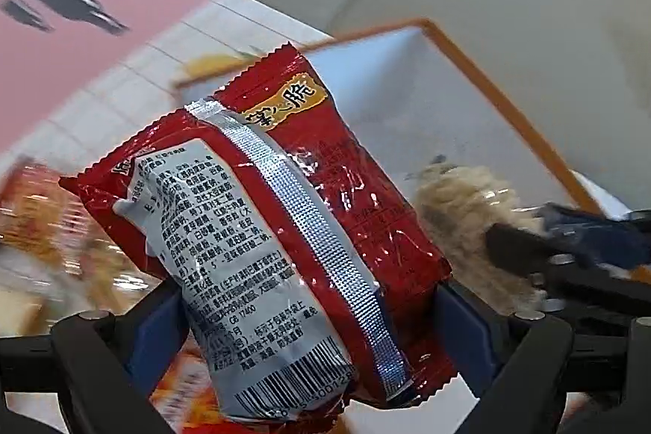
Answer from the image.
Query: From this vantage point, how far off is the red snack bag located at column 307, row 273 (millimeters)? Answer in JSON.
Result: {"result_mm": 125}
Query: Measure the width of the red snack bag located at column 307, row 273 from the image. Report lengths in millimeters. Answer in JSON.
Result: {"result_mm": 62}
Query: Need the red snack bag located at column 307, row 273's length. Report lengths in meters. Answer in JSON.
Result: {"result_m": 0.092}
